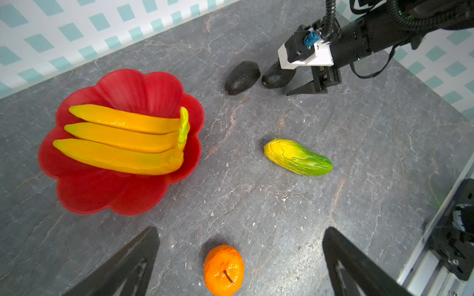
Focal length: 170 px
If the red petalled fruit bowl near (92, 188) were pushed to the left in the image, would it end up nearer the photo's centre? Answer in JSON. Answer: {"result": "no"}
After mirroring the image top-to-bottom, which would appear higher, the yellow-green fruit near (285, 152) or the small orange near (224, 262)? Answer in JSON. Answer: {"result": "the small orange"}
